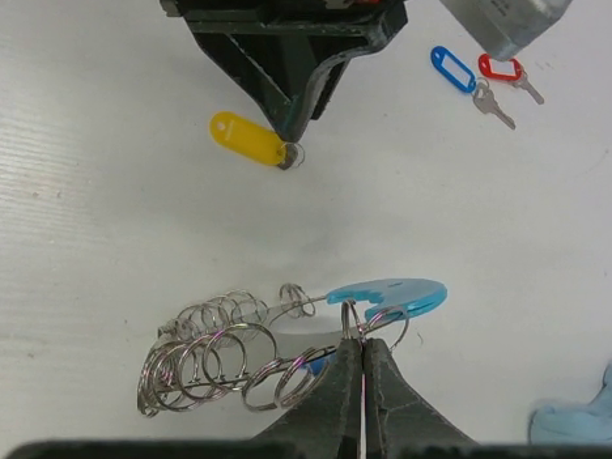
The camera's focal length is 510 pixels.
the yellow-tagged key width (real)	2.1 centimeters
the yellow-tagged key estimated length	5.6 centimeters
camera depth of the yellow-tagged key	30.8 centimeters
